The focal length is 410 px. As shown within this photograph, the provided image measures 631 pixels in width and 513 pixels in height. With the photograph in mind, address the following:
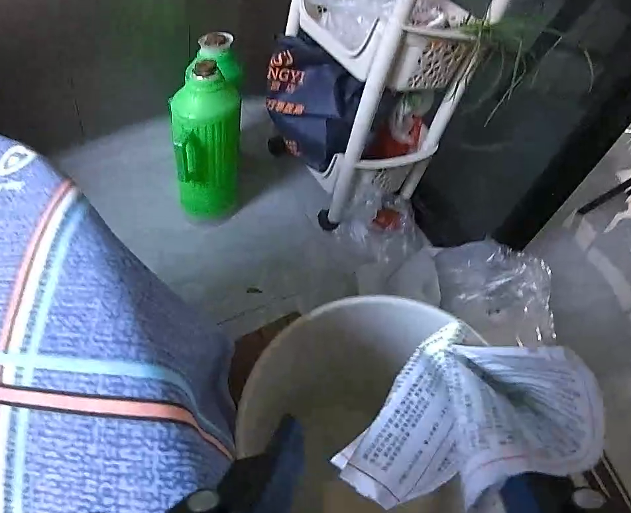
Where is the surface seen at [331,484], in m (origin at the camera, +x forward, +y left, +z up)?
(0.322, -0.007, -0.201)

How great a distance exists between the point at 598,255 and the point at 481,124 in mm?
778

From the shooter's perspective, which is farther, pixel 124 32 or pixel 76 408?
pixel 124 32

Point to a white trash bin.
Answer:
(291, 367)

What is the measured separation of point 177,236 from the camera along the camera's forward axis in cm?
86.1

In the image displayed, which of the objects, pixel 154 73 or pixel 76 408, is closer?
pixel 76 408

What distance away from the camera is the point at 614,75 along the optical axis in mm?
436

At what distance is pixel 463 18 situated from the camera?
2.034 ft

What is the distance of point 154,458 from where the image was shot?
0.117 m

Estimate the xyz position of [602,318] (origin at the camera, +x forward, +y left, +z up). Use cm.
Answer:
(95.8, -82.6, -15.9)

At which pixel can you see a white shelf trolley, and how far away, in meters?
[390, 42], 0.547 meters

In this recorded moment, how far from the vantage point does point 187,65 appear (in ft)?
3.063

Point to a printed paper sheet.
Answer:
(482, 413)

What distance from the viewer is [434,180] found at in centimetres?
88.9

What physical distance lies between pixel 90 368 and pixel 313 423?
0.892 ft

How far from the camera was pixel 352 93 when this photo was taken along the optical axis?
0.729 m

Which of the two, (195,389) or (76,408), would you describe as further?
(195,389)

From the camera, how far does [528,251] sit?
3.402ft

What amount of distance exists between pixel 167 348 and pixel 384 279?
67.8 centimetres

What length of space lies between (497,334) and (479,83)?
467mm
